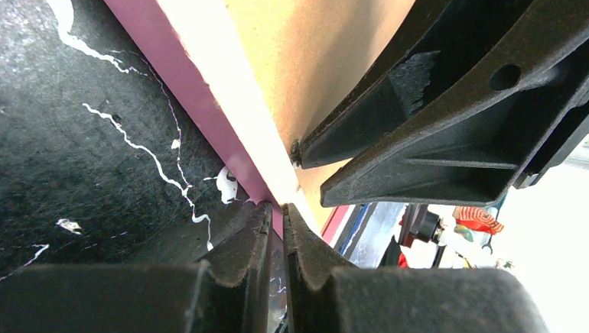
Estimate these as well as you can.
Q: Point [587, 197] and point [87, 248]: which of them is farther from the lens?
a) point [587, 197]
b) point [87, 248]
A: a
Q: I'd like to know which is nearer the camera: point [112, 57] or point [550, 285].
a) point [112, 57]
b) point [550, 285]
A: a
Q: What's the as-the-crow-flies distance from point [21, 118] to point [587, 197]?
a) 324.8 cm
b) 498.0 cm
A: a
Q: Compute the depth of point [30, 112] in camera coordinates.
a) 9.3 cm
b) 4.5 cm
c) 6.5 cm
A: c
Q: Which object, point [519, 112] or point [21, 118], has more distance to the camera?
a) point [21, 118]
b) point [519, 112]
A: b
